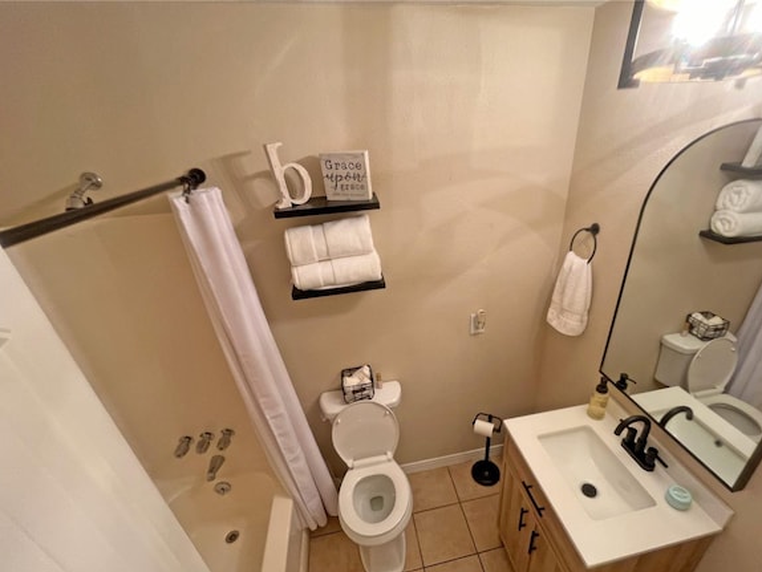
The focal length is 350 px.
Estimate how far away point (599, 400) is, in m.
1.47
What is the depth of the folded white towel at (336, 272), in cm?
138.0
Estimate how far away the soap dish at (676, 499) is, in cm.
113.0
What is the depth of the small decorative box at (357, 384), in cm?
173.2
